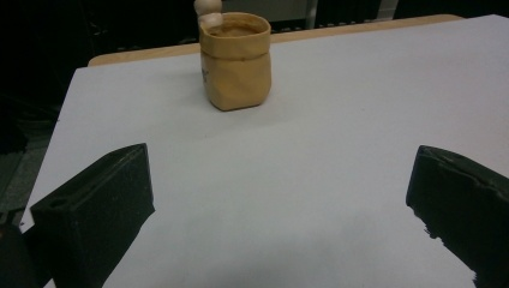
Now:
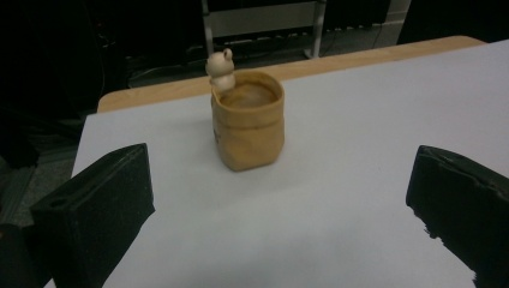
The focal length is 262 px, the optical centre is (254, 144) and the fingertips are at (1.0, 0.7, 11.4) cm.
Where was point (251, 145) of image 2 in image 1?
[238, 79]
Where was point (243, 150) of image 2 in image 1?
[230, 84]
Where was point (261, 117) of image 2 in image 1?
[247, 46]
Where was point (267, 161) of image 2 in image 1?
[254, 102]
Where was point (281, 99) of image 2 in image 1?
[267, 31]
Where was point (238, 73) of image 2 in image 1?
[226, 15]
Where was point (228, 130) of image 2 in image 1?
[215, 61]
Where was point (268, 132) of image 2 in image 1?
[254, 66]
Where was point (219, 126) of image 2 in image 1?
[206, 61]
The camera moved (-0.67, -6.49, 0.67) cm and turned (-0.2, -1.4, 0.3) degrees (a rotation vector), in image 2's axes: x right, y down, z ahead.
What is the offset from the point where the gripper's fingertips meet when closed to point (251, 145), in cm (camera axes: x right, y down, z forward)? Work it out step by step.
In image 1: (238, 79)
Lens distortion: small
Without the rotation = (238, 79) rotated by (0.2, 1.4, -0.3) degrees = (244, 78)
Shift in y = 78 - 145 = -67 px
Pixels from centre = 78 - 144 = -66 px
Depth = (focal length × move down - pixels from centre × move ahead) / shift = (262 × (-6.49) - (-66) × 0.67) / (-67) = (-1700.38 - (-44.22)) / (-67) = -1656.16 / (-67) = 24.7 cm
Right of the camera = (x - centre x) × depth / focal length = (251 - 254) × 24.7 / 262 = -0.3 cm
Down from the camera = (y - centre y) × depth / focal length = (145 - 144) × 24.7 / 262 = 0.1 cm
Offset = (right, down, depth) - fingertips = (-0.3, 0.1, 24.7) - (1.0, 0.7, 11.4) = (-1.3, -0.6, 13.3) cm
If I closed now, would that point be between the fingertips? no
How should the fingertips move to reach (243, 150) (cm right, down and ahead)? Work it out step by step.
In image 1: (230, 84)
Lens distortion: small
Without the rotation = (230, 84) rotated by (0.2, 1.4, -0.3) degrees = (236, 83)
Shift in y = 83 - 150 = -67 px
Pixels from centre = 83 - 144 = -61 px
Depth = (focal length × move down - pixels from centre × move ahead) / shift = (262 × (-6.49) - (-61) × 0.67) / (-67) = (-1700.38 - (-40.87)) / (-67) = -1659.51 / (-67) = 24.8 cm
Right of the camera = (x - centre x) × depth / focal length = (243 - 254) × 24.8 / 262 = -1.0 cm
Down from the camera = (y - centre y) × depth / focal length = (150 - 144) × 24.8 / 262 = 0.6 cm
Offset = (right, down, depth) - fingertips = (-1.0, 0.6, 24.8) - (1.0, 0.7, 11.4) = (-2.0, -0.1, 13.4) cm
If I closed now, would that point be between the fingertips? no
